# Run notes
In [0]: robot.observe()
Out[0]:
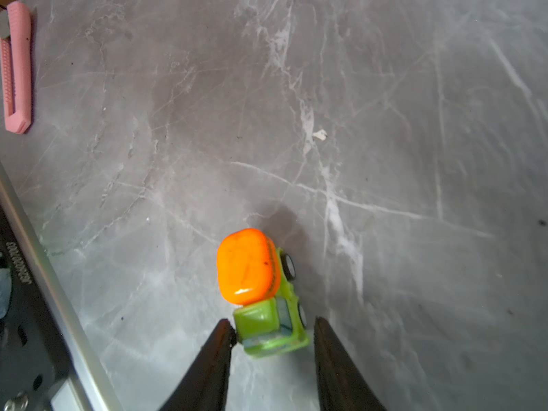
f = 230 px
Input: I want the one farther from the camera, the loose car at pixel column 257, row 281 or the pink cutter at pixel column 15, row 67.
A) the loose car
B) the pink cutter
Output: B
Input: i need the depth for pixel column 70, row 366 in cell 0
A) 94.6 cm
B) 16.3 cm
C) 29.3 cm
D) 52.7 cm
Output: B
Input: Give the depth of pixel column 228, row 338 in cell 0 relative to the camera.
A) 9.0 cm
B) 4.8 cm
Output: A
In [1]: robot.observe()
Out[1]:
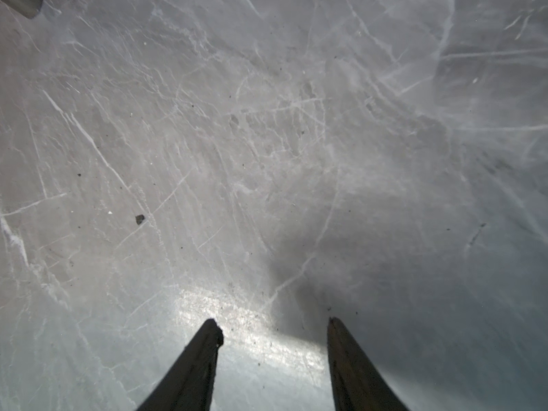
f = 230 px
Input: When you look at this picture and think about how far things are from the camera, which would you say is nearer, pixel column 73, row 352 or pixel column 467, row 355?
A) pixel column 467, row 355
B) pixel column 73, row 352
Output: A
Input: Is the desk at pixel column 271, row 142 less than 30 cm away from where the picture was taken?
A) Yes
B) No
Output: A
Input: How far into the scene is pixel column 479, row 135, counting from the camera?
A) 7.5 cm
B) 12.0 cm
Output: B
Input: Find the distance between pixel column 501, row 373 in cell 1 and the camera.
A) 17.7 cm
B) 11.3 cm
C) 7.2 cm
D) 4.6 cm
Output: B
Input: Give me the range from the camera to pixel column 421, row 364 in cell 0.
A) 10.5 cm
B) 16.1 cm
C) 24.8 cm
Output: A
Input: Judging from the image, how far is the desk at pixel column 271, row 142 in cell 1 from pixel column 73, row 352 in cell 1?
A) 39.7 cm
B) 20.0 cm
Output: B
